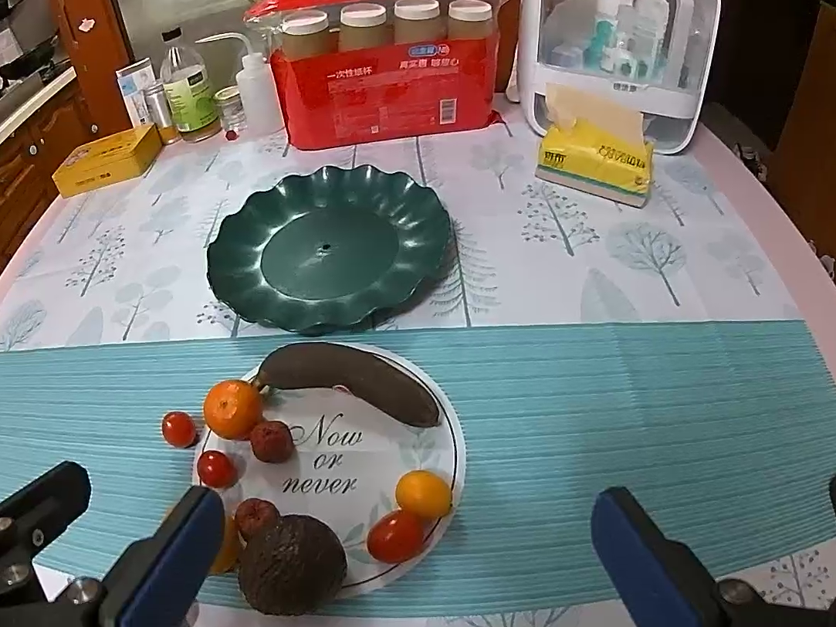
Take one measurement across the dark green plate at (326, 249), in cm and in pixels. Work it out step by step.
Actual size ≈ 23.9 cm
Edge pixels: (208, 278), (448, 219)
Size in pixels = √((448 − 208)² + (278 − 219)²) = 247 px
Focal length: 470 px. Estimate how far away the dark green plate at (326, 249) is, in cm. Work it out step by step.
Distance from the camera = focal length × actual size / size in pixels = 470 × 23.9 / 247 = 45.5 cm
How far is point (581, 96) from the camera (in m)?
0.484
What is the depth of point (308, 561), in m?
0.241
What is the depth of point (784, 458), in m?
0.298
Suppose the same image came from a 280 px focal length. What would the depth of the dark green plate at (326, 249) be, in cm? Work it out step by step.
Distance from the camera = focal length × actual size / size in pixels = 280 × 23.9 / 247 = 27.1 cm
